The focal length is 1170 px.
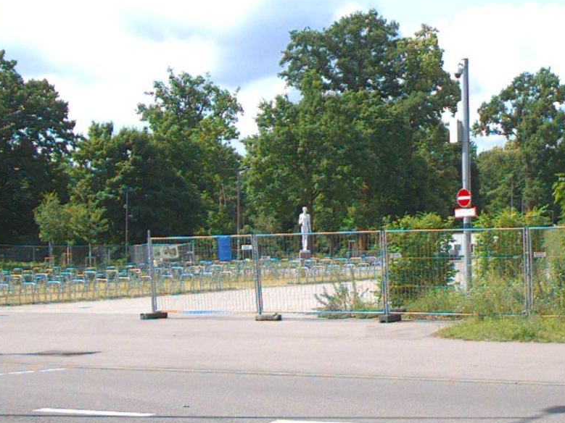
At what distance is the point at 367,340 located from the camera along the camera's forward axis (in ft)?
72.2

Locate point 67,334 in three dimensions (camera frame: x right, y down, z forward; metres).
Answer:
(-4.74, 2.61, 26.25)

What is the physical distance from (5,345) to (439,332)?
29.3 ft

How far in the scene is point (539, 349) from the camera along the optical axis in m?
19.3

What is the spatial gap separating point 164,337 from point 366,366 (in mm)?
7598

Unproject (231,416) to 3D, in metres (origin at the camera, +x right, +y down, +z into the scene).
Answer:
(-0.54, 2.07, 12.38)

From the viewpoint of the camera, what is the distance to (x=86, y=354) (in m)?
21.8

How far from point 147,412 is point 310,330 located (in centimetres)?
1217

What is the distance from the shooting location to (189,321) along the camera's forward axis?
2855 cm

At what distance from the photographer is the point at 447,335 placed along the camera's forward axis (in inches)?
879

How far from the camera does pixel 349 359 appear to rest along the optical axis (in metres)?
19.0

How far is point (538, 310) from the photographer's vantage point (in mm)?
24204

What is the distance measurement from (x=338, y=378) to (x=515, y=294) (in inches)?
398

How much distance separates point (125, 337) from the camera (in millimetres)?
25148

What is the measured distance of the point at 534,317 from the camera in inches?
855

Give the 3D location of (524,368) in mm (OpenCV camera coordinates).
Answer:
(3532, 2186, 16893)

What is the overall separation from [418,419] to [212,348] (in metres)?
10.4
